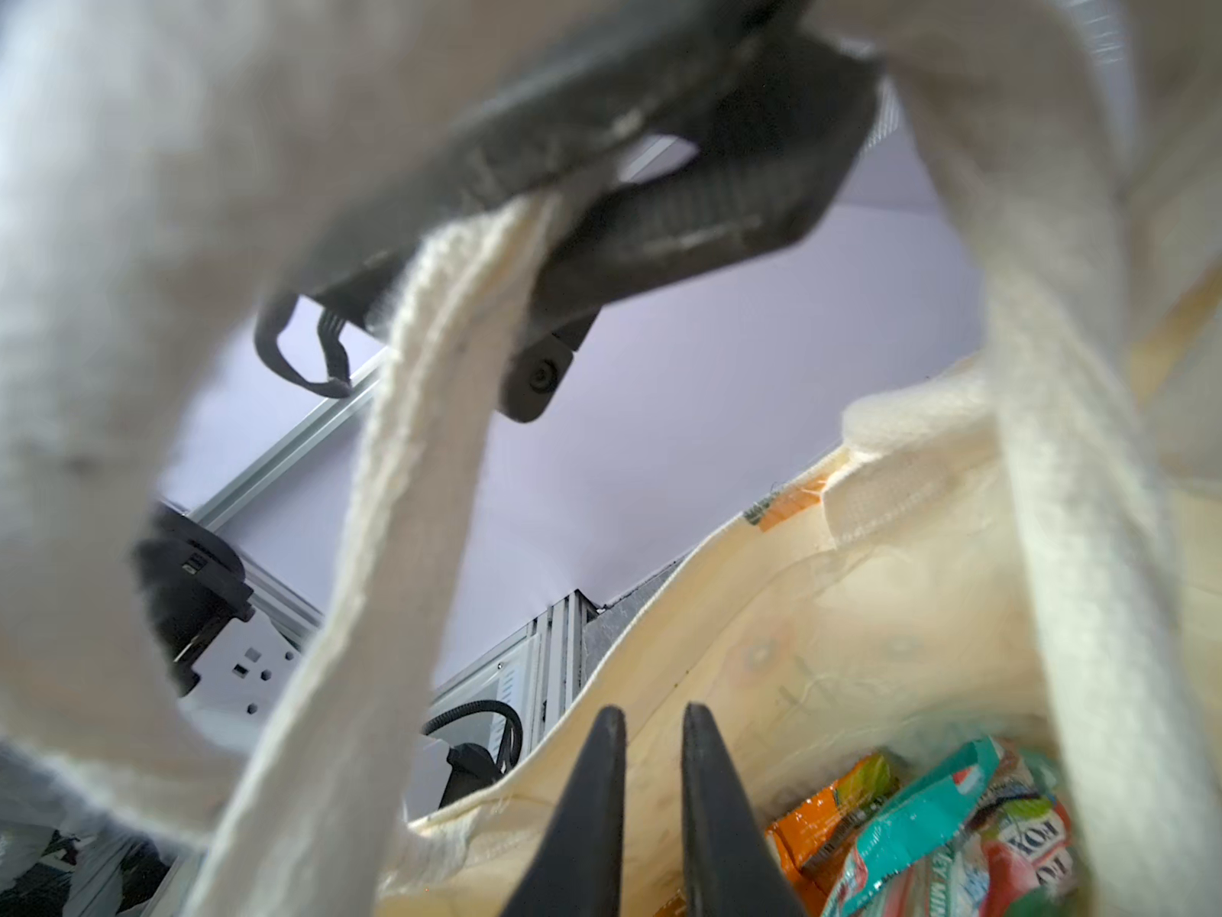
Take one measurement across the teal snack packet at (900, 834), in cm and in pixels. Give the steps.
True span ≈ 8.5 cm
Edge pixels: (840, 880), (999, 760)
Span in pixels = sqrt((999 - 840)^2 + (880 - 760)^2) = 199 px
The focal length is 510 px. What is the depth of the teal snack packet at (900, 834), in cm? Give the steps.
Depth = focal length * true span / span in pixels = 510 * 8.5 / 199 = 21.8 cm
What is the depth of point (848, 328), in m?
0.624
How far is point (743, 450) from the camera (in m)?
0.678
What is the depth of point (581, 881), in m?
0.061
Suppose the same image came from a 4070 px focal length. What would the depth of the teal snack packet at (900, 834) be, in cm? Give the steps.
Depth = focal length * true span / span in pixels = 4070 * 8.5 / 199 = 173.8 cm
